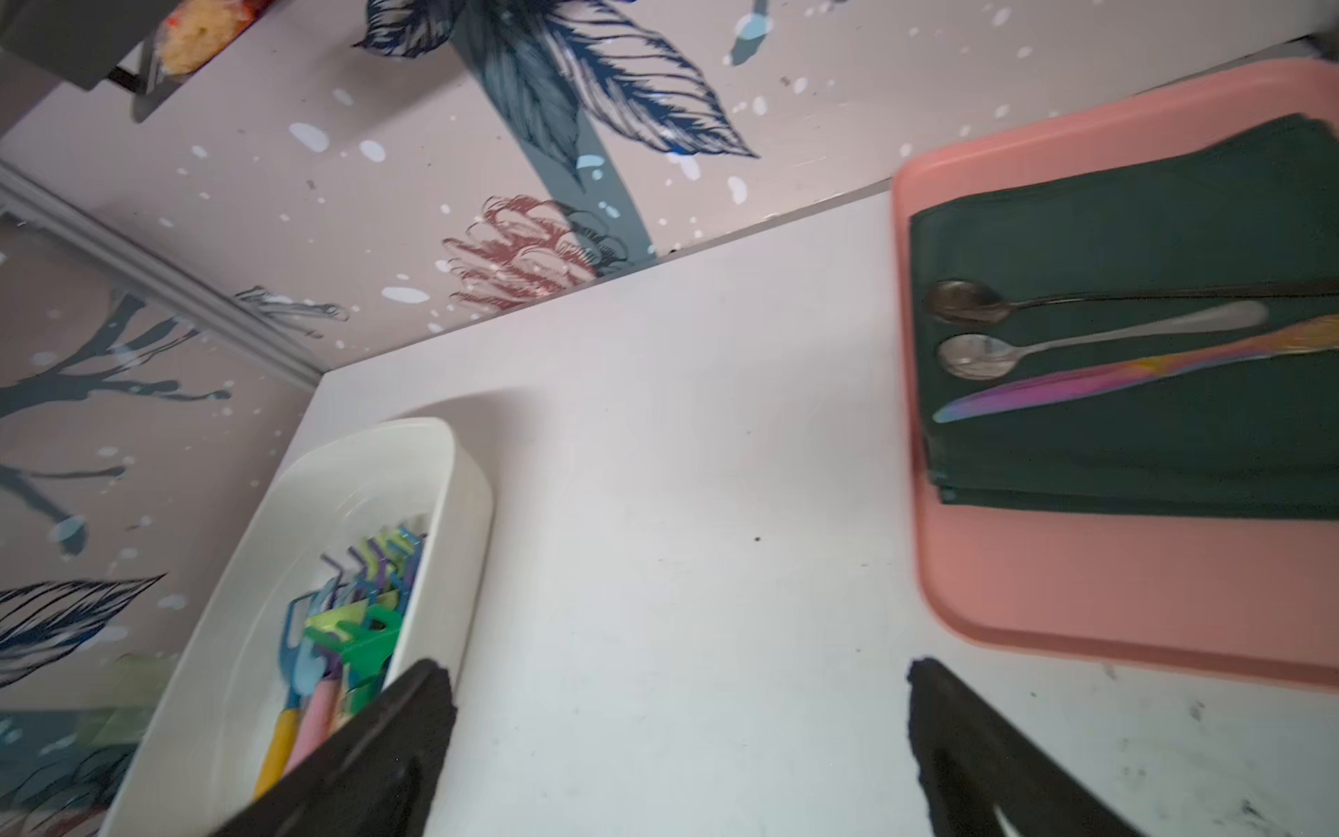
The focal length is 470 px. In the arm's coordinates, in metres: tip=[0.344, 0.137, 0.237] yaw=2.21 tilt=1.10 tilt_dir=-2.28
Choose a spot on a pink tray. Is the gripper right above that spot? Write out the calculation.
Pink tray: at (1201, 594)
Spot straight below the gripper: (826, 732)
Offset right in the image ≈ 0.190 m
Offset up in the image ≈ 0.053 m
Image right, in the arm's axes = (cos(yaw), sin(yaw)) = (cos(2.21), sin(2.21)) = (-0.597, 0.803)
Image up, in the arm's axes = (-sin(yaw), cos(yaw)) = (-0.803, -0.597)
Move = offset right × image right + offset up × image up = 0.190 × (-0.597, 0.803) + 0.053 × (-0.803, -0.597) = (-0.156, 0.121) m
Goal = tip + move = (0.344, 0.137) + (-0.156, 0.121) = (0.188, 0.258) m
Distance to move = √((-0.156)² + 0.121²) = 0.197 m
Lined up (within 0.02 m)? 0.197 ≥ 0.02, so no
